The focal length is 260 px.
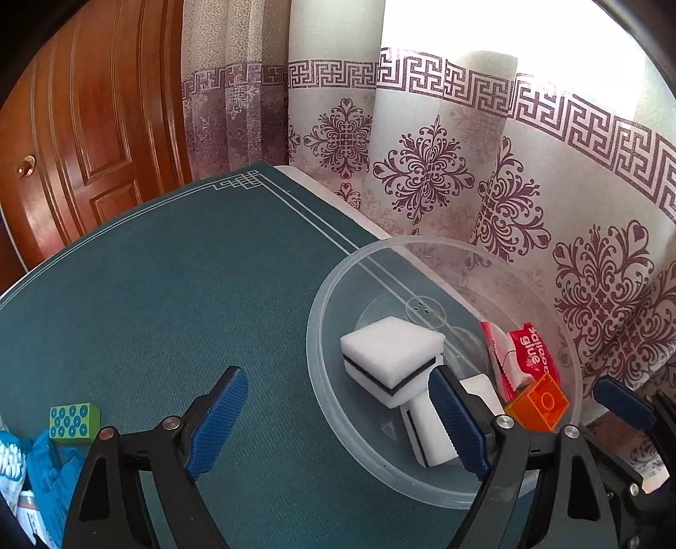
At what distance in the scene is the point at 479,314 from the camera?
22.0cm

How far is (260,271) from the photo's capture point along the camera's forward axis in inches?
9.31

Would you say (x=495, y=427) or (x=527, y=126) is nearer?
(x=495, y=427)

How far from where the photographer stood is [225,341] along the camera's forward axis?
0.599ft

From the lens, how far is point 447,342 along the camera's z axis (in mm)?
195

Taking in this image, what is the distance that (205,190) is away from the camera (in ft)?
1.16

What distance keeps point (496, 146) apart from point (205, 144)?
18.83 inches

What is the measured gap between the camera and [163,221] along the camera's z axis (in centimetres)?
29.0

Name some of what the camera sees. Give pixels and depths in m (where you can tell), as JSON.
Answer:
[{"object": "curtain", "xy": [549, 189], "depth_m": 0.157}, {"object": "red balloon-glue packet", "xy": [530, 351], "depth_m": 0.162}, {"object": "orange block", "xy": [541, 401], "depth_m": 0.117}, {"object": "clear plastic bowl", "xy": [334, 414]}, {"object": "green dotted block", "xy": [75, 424]}]

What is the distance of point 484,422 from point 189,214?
38.0 cm

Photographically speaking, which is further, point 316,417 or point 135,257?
point 135,257

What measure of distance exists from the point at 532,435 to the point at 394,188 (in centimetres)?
27.4

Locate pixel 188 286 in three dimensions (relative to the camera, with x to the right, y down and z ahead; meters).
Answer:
(-0.144, -0.010, 0.216)

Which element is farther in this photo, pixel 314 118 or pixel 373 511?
pixel 314 118

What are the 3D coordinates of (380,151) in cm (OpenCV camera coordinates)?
(4.4, -15.7, 24.8)

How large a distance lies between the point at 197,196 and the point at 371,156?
0.27 meters

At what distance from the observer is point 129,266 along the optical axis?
0.23 m

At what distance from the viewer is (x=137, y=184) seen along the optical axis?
2.024 ft
